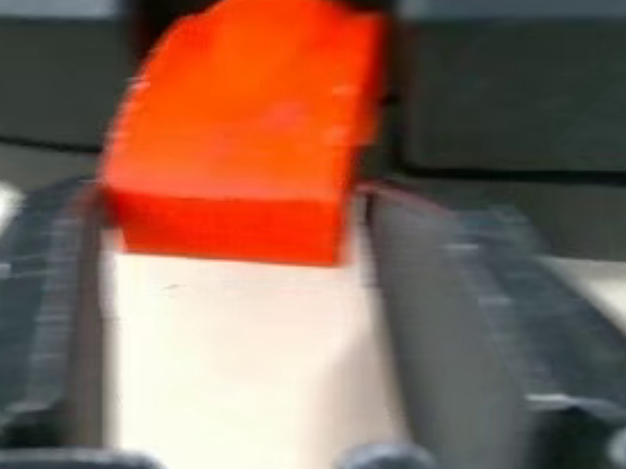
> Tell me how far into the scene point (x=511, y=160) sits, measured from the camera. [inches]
Point (x=511, y=160) sits about 5.0 inches away.
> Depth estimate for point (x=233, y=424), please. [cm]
Estimated at 14.2 centimeters.
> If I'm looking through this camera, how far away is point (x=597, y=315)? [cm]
I'd estimate 7.7 centimeters.
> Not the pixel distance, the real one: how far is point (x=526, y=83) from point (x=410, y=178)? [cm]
~2.5 centimeters
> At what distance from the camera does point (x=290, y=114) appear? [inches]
Approximately 4.1 inches.
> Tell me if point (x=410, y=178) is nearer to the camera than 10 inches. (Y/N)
Y
